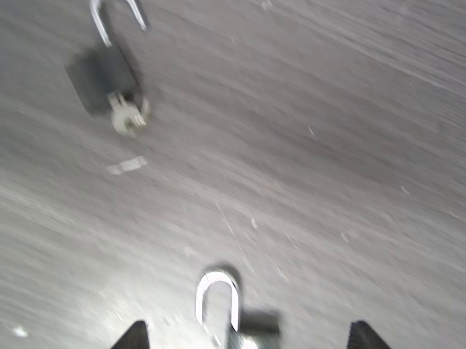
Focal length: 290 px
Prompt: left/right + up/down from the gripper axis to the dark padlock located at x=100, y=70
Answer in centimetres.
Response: Shift 8.2 centimeters left and 5.9 centimeters up.

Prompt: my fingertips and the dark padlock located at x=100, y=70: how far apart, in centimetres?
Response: It's 14.9 centimeters.

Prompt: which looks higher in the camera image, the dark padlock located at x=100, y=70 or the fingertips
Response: The dark padlock located at x=100, y=70 is higher in the camera image.

